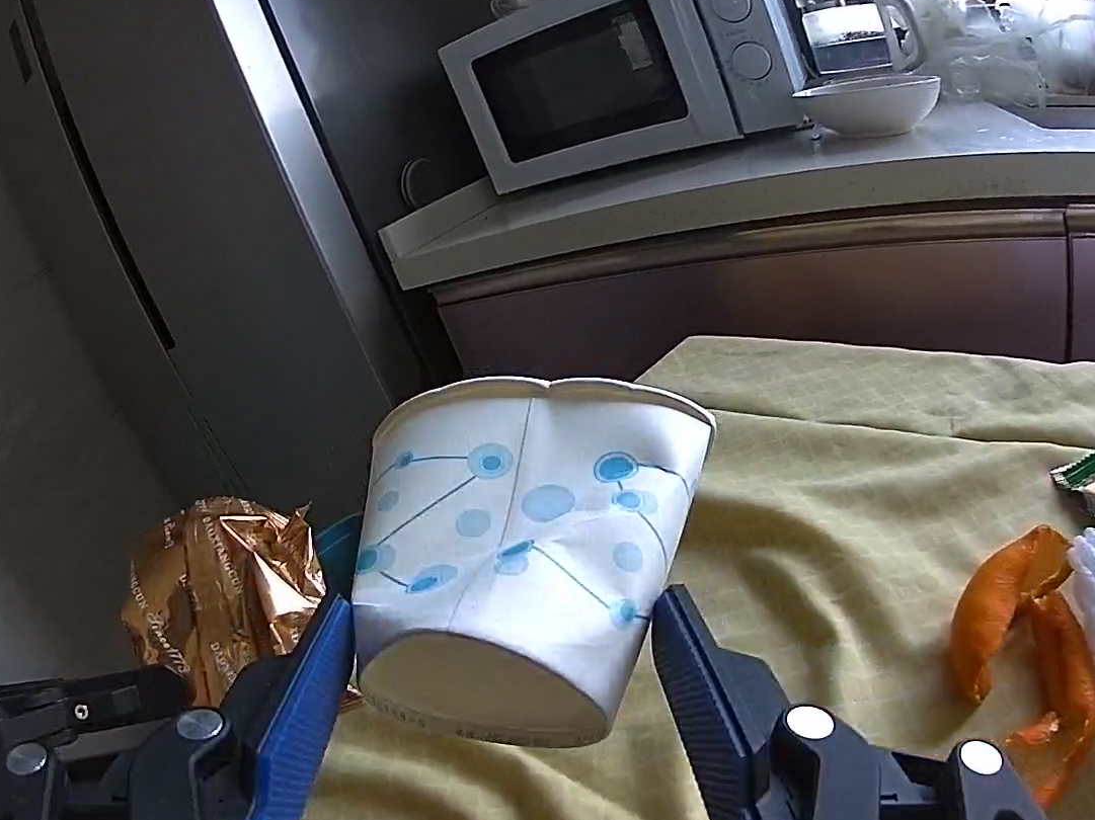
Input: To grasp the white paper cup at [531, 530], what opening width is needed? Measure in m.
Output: 0.066 m.
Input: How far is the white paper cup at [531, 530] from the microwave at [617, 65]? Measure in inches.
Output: 28.8 in.
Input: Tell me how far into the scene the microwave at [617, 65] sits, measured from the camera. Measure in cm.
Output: 64.6 cm.
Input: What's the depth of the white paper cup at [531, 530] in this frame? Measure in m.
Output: 0.121 m.
